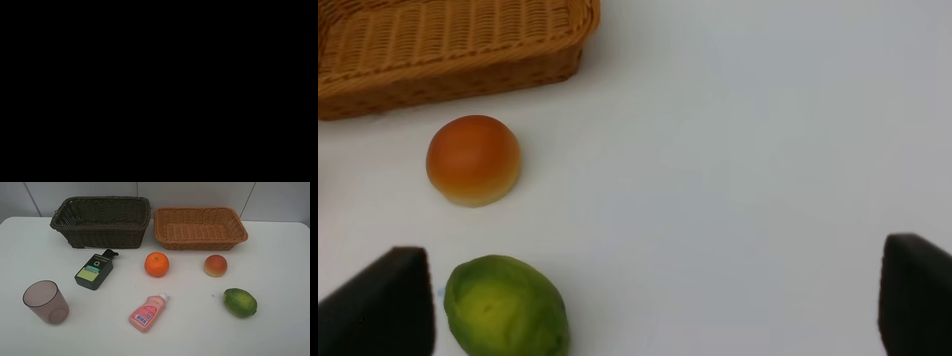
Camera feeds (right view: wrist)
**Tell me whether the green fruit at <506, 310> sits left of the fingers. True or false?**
True.

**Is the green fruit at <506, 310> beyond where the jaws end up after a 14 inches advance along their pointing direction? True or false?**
False.

